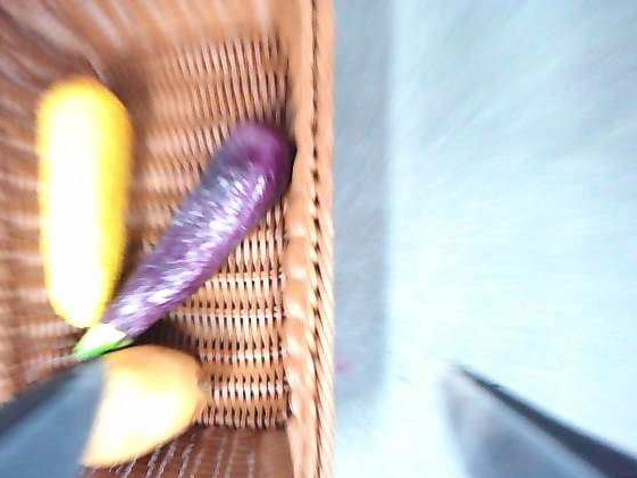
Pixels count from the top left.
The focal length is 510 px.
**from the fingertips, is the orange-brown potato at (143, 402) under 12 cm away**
no

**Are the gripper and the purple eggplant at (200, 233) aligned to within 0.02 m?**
no

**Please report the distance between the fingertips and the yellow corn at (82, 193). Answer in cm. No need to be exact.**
approximately 19 cm

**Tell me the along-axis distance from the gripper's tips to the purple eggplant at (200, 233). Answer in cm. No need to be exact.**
approximately 15 cm

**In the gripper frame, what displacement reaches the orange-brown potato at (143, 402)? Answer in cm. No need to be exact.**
left by 7 cm / down by 8 cm / forward by 11 cm

